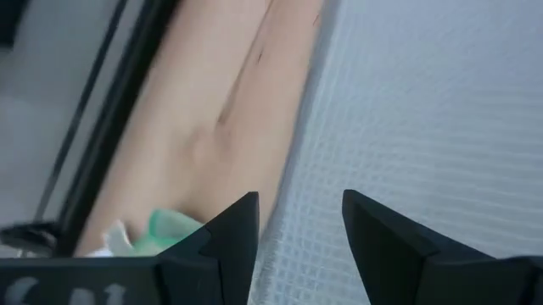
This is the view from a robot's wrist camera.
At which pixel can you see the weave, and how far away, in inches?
(416, 102), 7.0 inches

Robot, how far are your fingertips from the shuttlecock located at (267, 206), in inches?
I don't see the shuttlecock anywhere in the frame.

